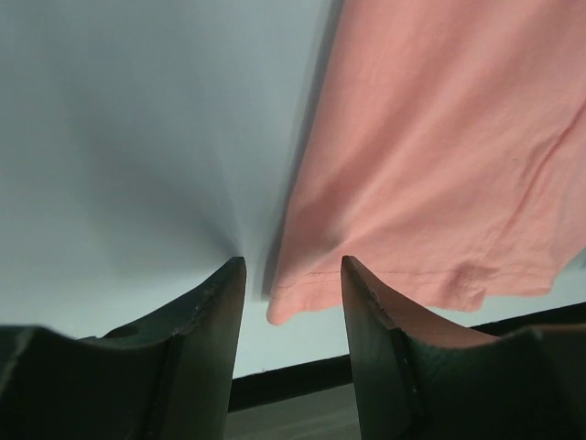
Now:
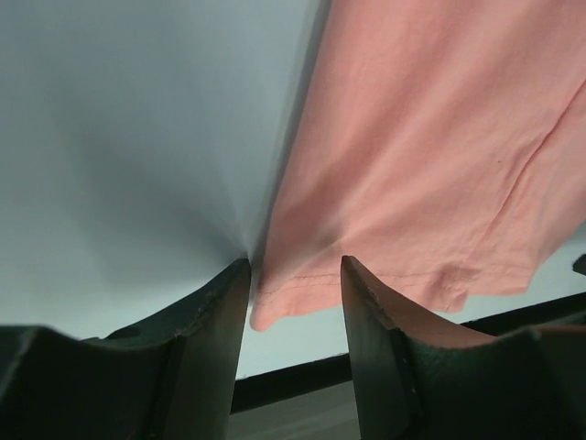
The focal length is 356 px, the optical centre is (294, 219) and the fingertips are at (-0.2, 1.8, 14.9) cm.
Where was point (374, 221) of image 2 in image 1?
[388, 218]
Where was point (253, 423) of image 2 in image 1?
[269, 417]
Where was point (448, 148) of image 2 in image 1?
[461, 146]
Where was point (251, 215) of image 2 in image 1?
[267, 211]
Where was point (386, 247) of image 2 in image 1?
[401, 245]
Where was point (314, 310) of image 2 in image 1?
[330, 306]
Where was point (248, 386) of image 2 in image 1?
[265, 380]
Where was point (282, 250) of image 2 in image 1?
[296, 246]
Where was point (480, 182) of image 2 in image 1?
[495, 180]
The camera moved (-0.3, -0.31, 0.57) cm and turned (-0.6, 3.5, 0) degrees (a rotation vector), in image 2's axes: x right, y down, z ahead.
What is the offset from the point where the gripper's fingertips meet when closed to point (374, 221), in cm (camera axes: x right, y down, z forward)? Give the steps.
In image 1: (388, 218)
Lens distortion: small
Without the rotation = (388, 218) rotated by (0.6, -3.5, 0) degrees = (365, 214)
Shift in x = 365 - 374 = -9 px, too small to triangulate
Depth by eye ≈ 15.6 cm
Right of the camera = (x - centre x) * depth / focal length = (374 - 294) * 15.6 / 356 = 3.5 cm
Down from the camera = (y - centre y) * depth / focal length = (221 - 219) * 15.6 / 356 = 0.1 cm
From the fingertips = (right, down, depth) - fingertips = (3.5, 0.1, 15.6) - (-0.2, 1.8, 14.9) = (3.7, -1.7, 0.7) cm
Between the fingers? no
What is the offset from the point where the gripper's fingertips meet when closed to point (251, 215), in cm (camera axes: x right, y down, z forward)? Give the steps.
In image 1: (267, 211)
Lens distortion: small
Without the rotation = (267, 211) rotated by (0.6, -3.5, 0) degrees = (245, 207)
Shift in y = 207 - 215 = -8 px, too small to triangulate
Depth by eye ≈ 13.5 cm
Right of the camera = (x - centre x) * depth / focal length = (251 - 294) * 13.5 / 356 = -1.6 cm
Down from the camera = (y - centre y) * depth / focal length = (215 - 219) * 13.5 / 356 = -0.2 cm
From the fingertips = (right, down, depth) - fingertips = (-1.6, -0.2, 13.5) - (-0.2, 1.8, 14.9) = (-1.4, -2.0, -1.4) cm
Between the fingers? no
